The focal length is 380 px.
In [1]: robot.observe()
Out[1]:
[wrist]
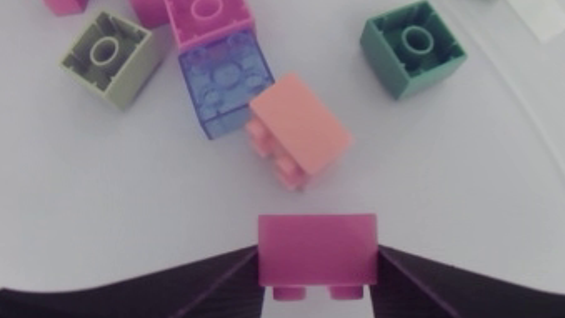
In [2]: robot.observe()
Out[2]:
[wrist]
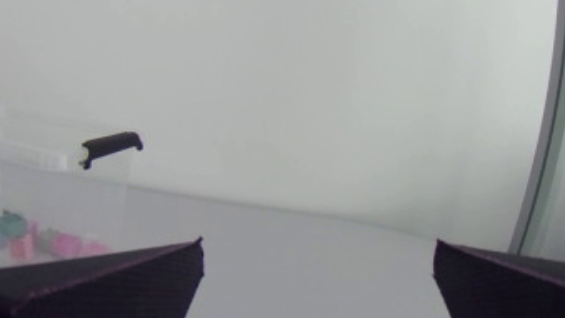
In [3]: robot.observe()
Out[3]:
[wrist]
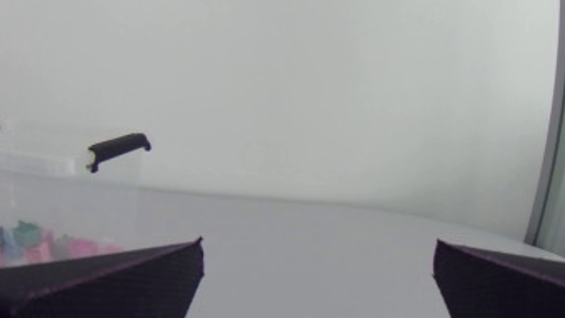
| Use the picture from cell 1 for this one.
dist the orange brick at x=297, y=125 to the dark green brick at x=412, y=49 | 0.068m. |
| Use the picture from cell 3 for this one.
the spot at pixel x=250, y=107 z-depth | 0.778m. |
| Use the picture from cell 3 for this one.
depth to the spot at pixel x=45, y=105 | 0.766m. |
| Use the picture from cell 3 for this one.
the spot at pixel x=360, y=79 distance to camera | 0.769m. |
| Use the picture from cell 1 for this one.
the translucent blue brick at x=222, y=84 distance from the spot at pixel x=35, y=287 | 0.120m. |
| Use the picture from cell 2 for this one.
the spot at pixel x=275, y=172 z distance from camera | 0.807m. |
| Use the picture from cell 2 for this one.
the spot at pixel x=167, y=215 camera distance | 0.669m. |
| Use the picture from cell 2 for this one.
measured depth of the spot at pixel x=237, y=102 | 0.773m. |
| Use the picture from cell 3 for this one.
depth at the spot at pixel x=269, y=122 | 0.786m. |
